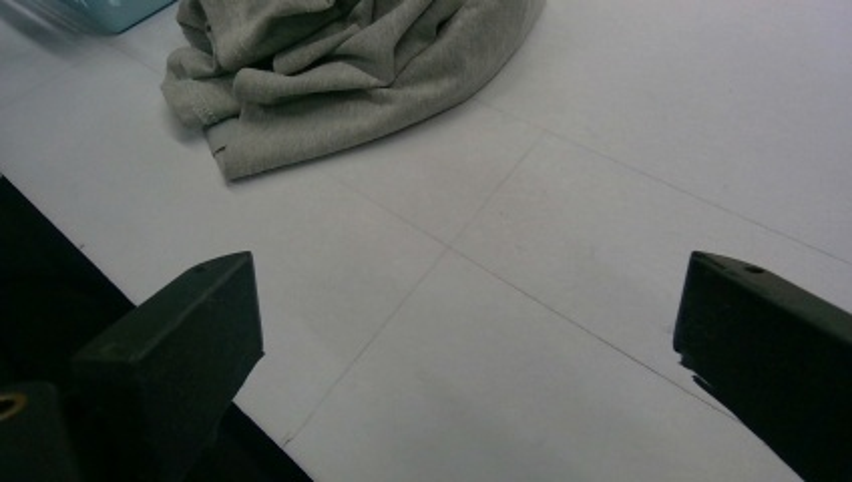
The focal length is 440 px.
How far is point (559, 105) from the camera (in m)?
0.25
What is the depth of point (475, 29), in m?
0.23
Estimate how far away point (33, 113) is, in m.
0.28
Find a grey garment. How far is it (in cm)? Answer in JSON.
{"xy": [302, 75], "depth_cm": 23.1}
